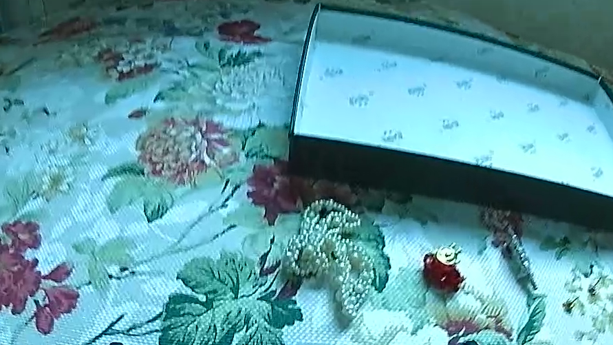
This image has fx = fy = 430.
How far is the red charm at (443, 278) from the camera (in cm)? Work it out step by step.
Real span ≈ 2.7 cm
Edges: (437, 249), (447, 296)
Span in pixels = √((447 − 437)² + (296 − 249)²) = 48 px
Depth = focal length × real span ÷ span in pixels = 430 × 2.7 ÷ 48 = 24.2 cm
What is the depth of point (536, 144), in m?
0.319
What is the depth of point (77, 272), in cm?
21.7
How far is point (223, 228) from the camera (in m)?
0.243
